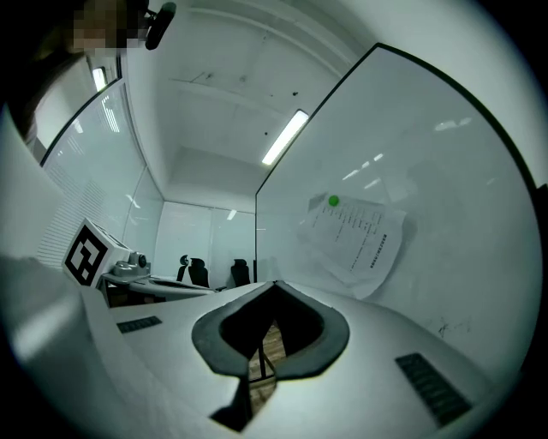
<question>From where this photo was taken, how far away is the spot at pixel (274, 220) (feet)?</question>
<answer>Roughly 2.4 feet from the viewpoint.</answer>
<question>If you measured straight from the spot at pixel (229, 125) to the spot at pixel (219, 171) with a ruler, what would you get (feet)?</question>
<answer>Close to 3.8 feet.</answer>
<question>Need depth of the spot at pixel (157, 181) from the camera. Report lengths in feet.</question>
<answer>6.0 feet.</answer>
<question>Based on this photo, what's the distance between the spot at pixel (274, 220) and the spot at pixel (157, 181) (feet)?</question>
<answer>Somewhere around 8.3 feet.</answer>
